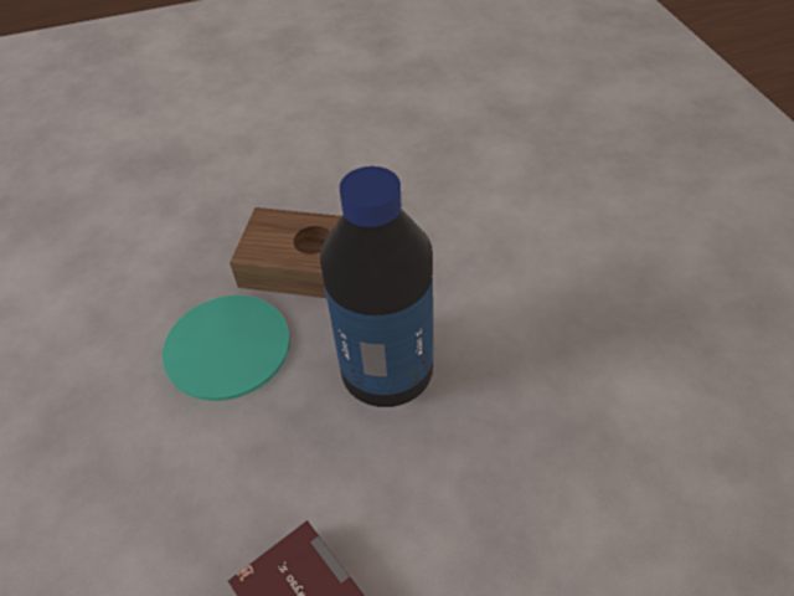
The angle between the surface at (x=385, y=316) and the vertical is 1°.
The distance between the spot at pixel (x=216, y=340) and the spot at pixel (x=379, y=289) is 16.7 centimetres.
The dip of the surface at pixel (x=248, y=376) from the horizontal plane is 0°.
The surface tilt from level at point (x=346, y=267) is 60°.
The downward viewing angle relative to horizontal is 50°.
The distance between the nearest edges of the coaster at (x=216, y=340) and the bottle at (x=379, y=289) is 3.7 centimetres.
